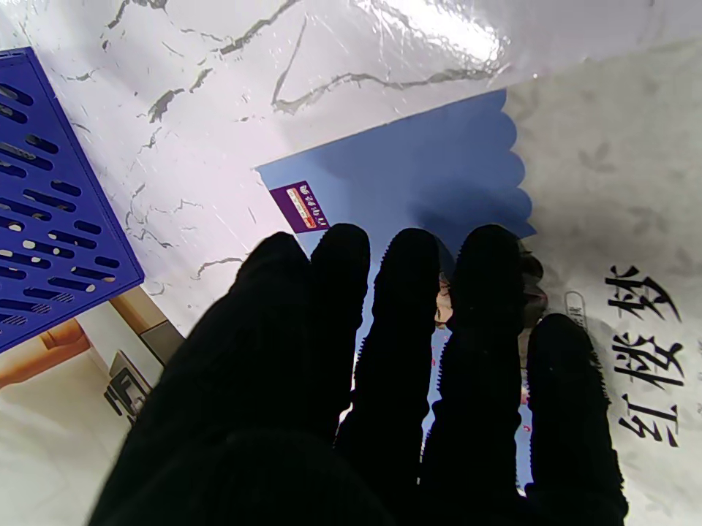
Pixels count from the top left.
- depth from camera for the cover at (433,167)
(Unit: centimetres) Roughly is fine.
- 13 cm
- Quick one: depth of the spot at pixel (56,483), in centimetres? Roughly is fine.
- 56 cm
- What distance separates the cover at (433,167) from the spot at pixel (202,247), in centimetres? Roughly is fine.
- 24 cm
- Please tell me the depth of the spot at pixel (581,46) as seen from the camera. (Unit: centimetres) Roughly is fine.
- 8 cm
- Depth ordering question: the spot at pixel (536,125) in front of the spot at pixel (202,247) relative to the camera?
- Yes
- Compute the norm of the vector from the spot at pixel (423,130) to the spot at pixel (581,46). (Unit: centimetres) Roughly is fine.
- 5 cm
